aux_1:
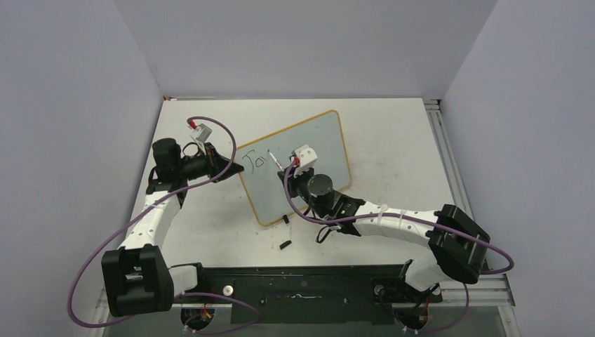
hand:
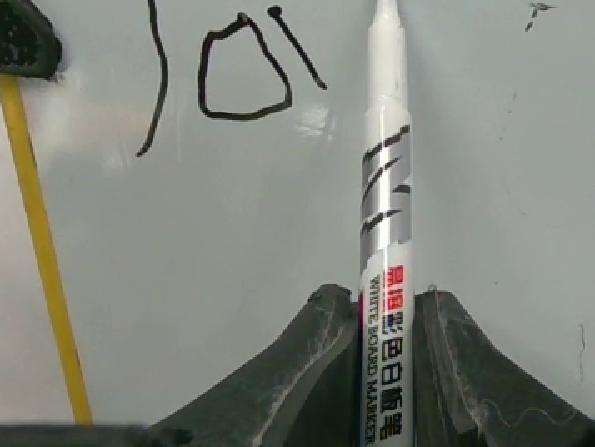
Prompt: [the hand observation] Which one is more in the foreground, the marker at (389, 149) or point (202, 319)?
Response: the marker at (389, 149)

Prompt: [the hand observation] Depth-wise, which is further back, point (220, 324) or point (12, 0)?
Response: point (220, 324)

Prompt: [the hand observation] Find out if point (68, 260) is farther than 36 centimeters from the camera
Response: no

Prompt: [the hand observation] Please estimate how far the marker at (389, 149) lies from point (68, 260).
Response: 12 centimeters

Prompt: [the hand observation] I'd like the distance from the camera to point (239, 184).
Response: 19 centimeters

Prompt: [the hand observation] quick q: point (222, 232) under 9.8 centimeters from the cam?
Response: no

